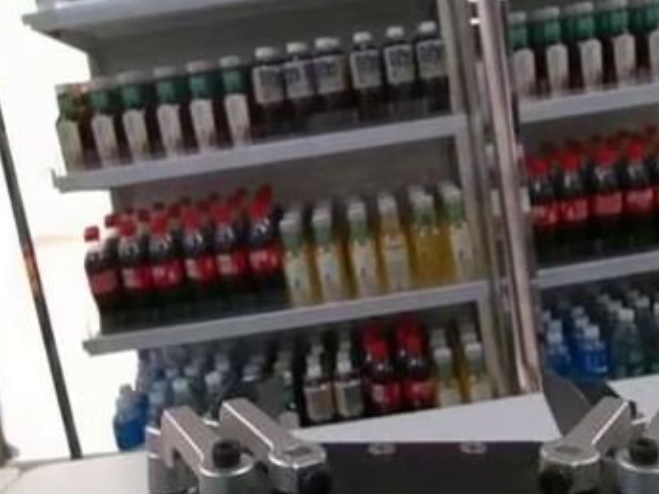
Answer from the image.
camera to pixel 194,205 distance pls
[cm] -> 156.5 cm
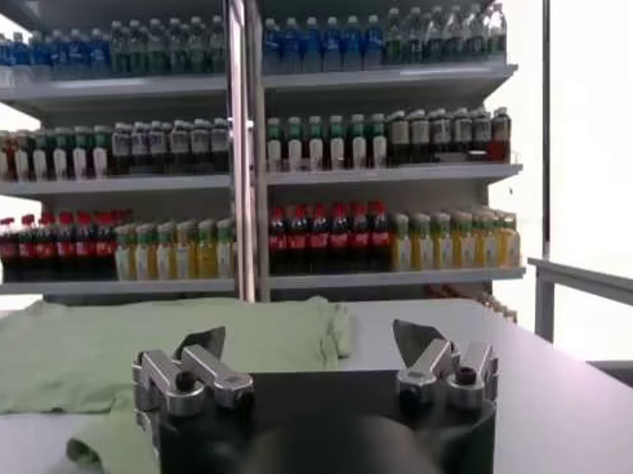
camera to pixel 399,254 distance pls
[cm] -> 147.0 cm
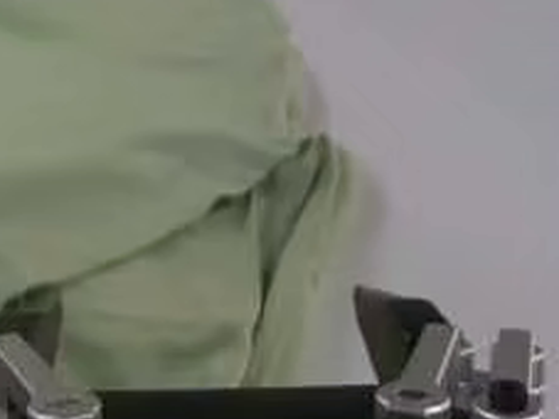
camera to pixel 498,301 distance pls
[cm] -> 35.2 cm
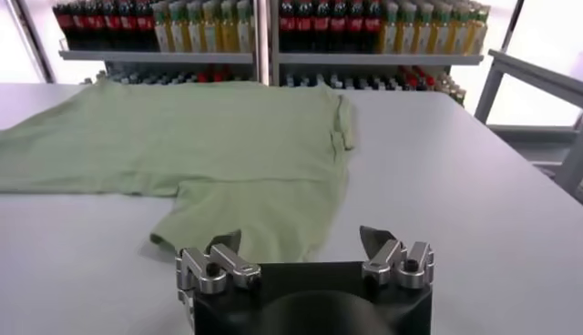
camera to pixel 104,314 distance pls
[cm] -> 22.0 cm
